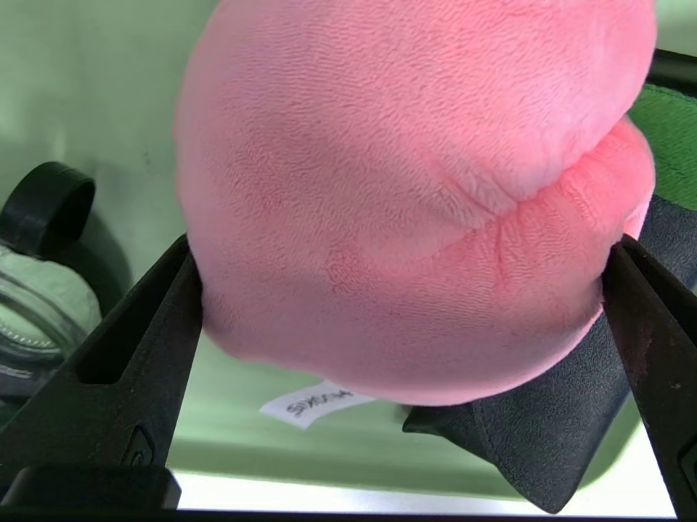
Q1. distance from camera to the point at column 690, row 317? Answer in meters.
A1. Approx. 0.083 meters.

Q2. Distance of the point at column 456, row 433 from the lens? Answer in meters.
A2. Approx. 0.191 meters.

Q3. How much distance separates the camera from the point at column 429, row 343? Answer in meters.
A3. Approx. 0.094 meters.

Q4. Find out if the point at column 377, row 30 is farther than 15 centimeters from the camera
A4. No.

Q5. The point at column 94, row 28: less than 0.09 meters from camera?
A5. No.

